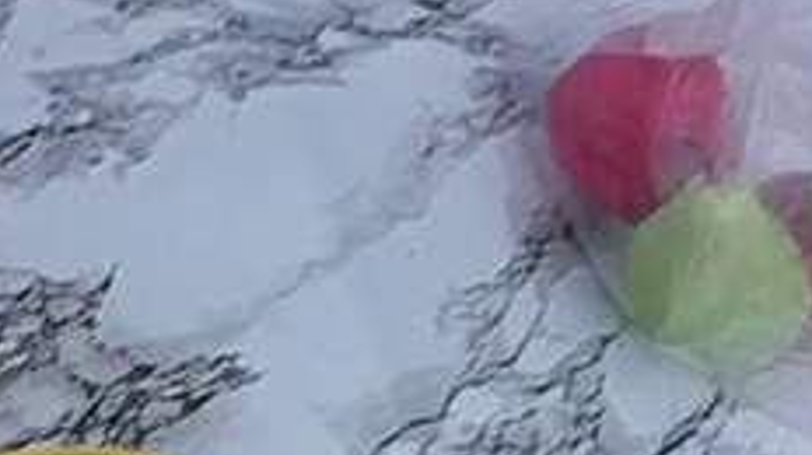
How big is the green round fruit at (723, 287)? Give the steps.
Real size ≈ 7.0 cm
Edges: (655, 211), (781, 352)
Size in the image = √((781 - 655)² + (352 - 211)²) = 189 px
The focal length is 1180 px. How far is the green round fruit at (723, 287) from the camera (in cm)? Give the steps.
Distance = focal length · real size / size in the image = 1180 · 7.0 / 189 = 43.7 cm
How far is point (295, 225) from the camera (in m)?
0.397
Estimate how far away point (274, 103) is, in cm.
40.4
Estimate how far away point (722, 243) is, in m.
0.408
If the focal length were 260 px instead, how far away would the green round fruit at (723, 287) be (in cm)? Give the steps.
Distance = focal length · real size / size in the image = 260 · 7.0 / 189 = 9.6 cm
